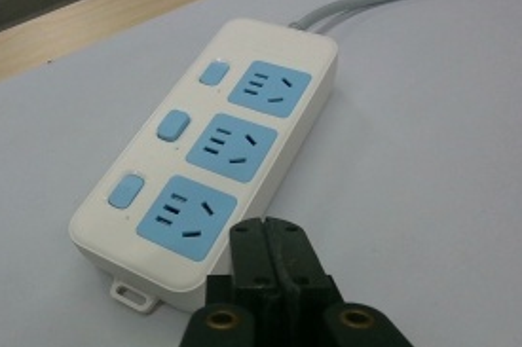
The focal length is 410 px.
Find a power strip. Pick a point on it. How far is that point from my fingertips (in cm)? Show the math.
Where the fingertips would meet: pixel (267, 247), depth ≈ 11.2 cm
Power strip: pixel (192, 181), depth ≈ 18.6 cm
Forward = object depth - fingertip depth = 18.6 - 11.2 = 7.4 cm
Right of the fingertips ≈ -2.7 cm
Down from the fingertips ≈ -2.6 cm
Total distance = sqrt(forward^2 + right^2 + down^2) = sqrt(7.4^2 + (-2.7)^2 + (-2.6)^2) = 8.3 cm
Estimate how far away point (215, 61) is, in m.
0.227
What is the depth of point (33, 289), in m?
0.200
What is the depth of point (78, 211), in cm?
18.6
